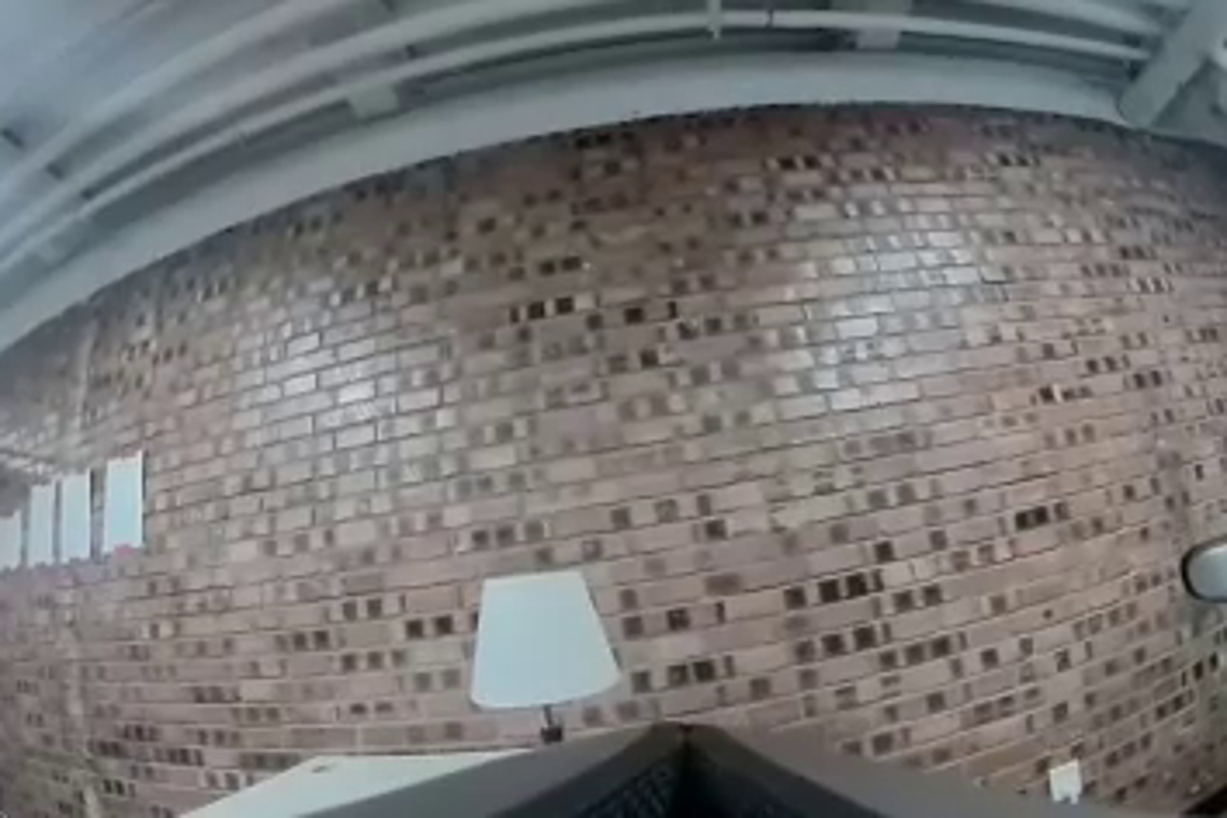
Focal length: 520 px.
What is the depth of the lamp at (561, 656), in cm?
70.9
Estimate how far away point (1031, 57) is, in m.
1.513
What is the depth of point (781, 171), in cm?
135.0
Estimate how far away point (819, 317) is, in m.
1.256
